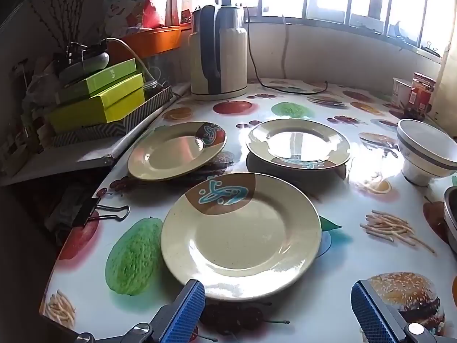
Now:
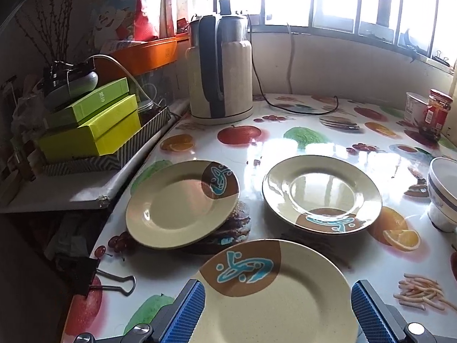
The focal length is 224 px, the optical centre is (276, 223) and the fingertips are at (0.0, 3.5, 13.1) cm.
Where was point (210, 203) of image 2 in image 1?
[201, 150]
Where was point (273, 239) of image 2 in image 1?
[250, 172]
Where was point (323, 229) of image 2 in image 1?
[294, 166]
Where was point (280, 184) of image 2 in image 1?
[262, 136]
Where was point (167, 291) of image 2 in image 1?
[155, 214]
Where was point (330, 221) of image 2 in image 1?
[302, 162]
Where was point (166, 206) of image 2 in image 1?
[163, 154]
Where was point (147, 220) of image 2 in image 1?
[146, 161]
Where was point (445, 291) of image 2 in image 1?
[416, 231]
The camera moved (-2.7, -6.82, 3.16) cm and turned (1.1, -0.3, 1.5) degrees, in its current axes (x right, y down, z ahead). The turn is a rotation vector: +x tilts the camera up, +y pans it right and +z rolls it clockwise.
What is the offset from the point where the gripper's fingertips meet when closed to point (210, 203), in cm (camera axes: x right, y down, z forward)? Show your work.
Same point in image 1: (201, 150)
Lens distortion: too large to triangulate
Depth by eye ≈ 25.5 cm
Right of the camera ≈ -7.7 cm
Down from the camera ≈ -2.4 cm
From the fingertips = (right, down, depth) - fingertips = (-7.7, -2.4, 25.5) - (0.0, 3.5, 13.1) = (-7.7, -5.9, 12.4) cm
If I closed now, would that point be between the fingertips? no
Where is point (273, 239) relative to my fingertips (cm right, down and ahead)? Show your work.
Same point in image 1: (250, 172)
Lens distortion: small
Without the rotation = (250, 172) rotated by (-1.1, 0.3, -1.5) degrees = (250, 177)
Disparity in y = 177 - 239 = -62 px
Pixels from centre = 177 - 223 = -46 px
Depth = (focal length · move down - pixels from centre · move ahead) / disparity = (224 · (-6.82) - (-46) · 3.16) / (-62) = (-1527.68 - (-145.36)) / (-62) = -1382.32 / (-62) = 22.3 cm
Right of the camera = (x - centre x) · depth / focal length = (273 - 276) · 22.3 / 224 = -0.3 cm
Down from the camera = (y - centre y) · depth / focal length = (239 - 223) · 22.3 / 224 = 1.6 cm
From the fingertips = (right, down, depth) - fingertips = (-0.3, 1.6, 22.3) - (0.0, 3.5, 13.1) = (-0.3, -1.9, 9.2) cm
If I closed now, would that point be between the fingertips? no
